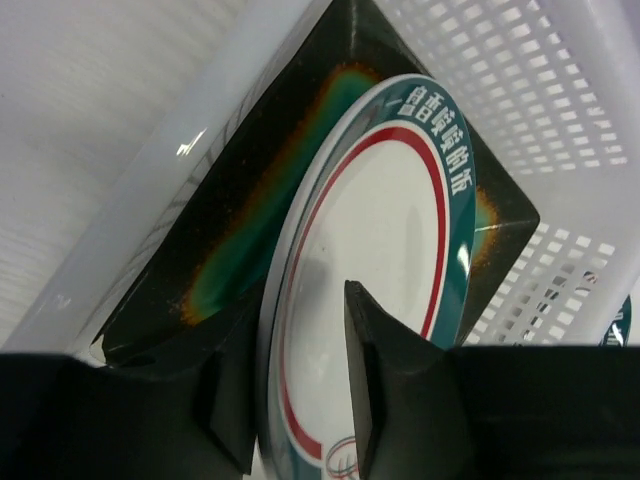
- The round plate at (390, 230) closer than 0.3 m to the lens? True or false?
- True.
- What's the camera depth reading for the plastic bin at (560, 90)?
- 0.203 m.
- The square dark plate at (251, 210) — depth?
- 0.181 m.
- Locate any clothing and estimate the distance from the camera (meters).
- Not visible.
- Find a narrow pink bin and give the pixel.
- No narrow pink bin in view.
